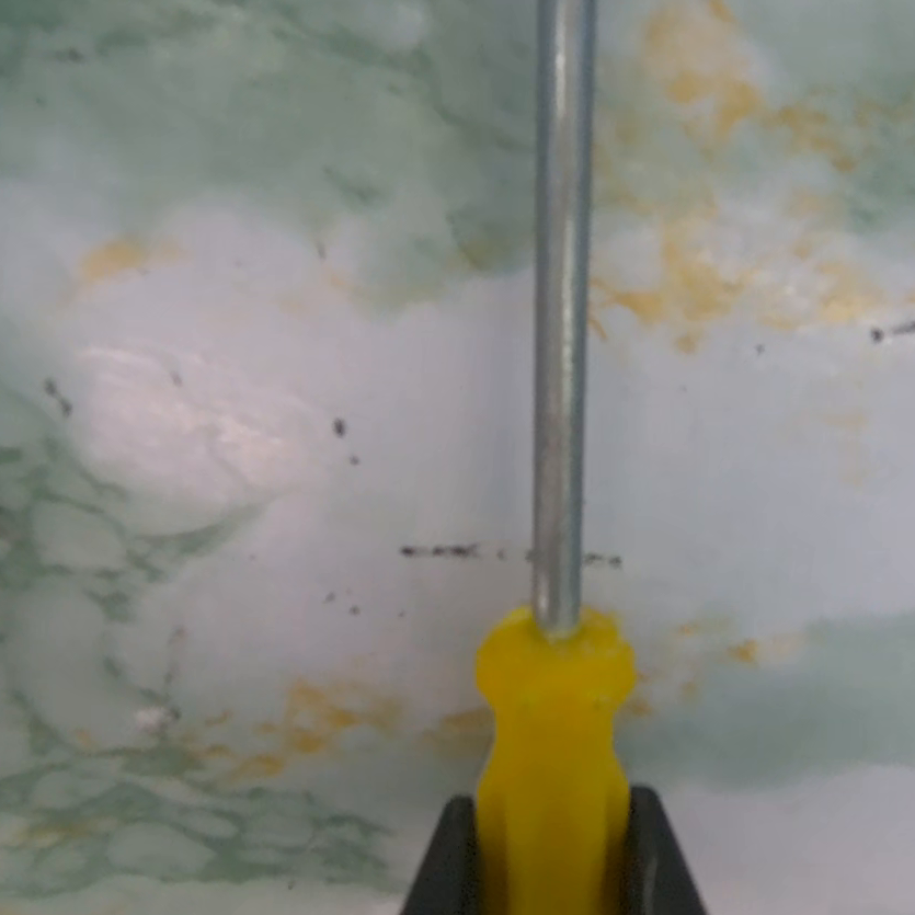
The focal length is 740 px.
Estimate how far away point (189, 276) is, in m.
0.075
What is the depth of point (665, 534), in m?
0.087
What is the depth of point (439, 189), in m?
0.075
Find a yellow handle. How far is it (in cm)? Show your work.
Pixel: (553, 792)
Endpoints: (479, 850), (621, 850)
Span in the image = 621 - 479 = 142 px
True span ≈ 1.5 cm
Depth = focal length · true span / span in the image = 740 · 1.5 / 142 = 7.8 cm
